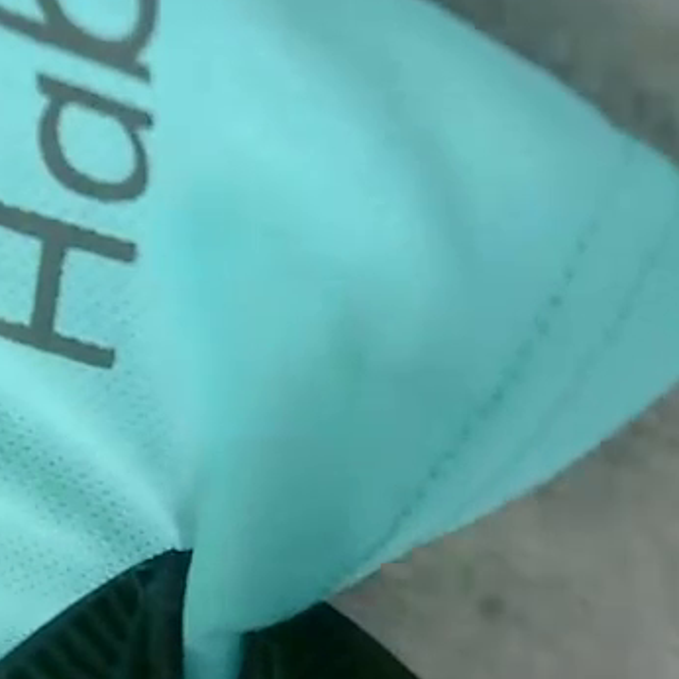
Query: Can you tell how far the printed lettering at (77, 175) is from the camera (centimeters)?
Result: 11.1
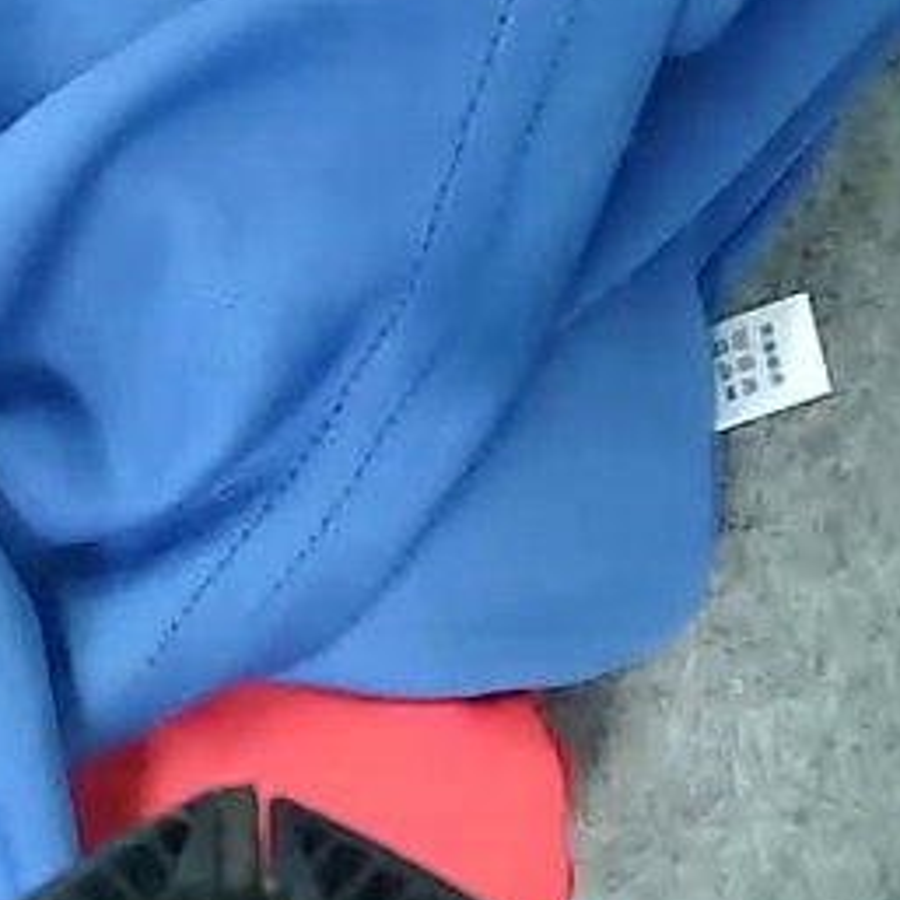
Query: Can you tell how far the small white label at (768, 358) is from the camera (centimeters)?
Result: 20.5
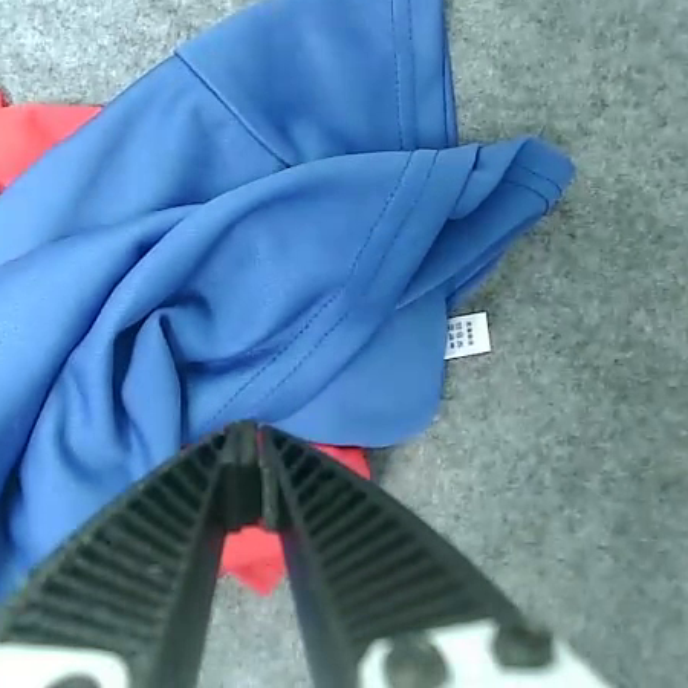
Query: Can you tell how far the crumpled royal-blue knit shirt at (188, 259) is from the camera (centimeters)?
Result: 19.7
